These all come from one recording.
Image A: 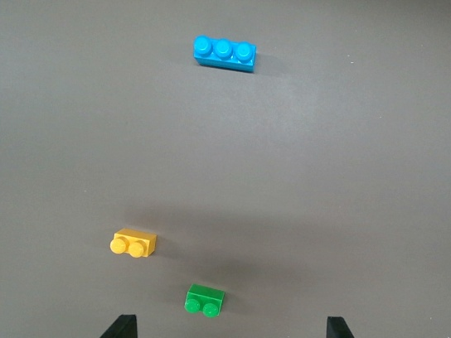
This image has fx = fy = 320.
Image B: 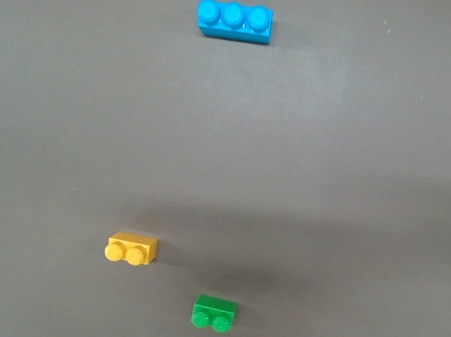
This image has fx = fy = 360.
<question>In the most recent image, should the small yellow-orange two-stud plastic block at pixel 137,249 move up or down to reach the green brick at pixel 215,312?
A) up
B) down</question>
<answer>B)</answer>
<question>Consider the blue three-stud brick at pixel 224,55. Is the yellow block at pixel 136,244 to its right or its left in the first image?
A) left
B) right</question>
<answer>A)</answer>
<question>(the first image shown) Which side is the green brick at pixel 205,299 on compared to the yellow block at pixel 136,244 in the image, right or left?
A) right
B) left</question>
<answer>A)</answer>
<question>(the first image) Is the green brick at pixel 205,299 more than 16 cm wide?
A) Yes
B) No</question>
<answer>B)</answer>
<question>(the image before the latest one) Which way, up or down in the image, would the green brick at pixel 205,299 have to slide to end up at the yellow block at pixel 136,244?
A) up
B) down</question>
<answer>A)</answer>
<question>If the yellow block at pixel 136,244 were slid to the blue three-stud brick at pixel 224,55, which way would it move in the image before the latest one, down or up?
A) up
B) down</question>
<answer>A)</answer>
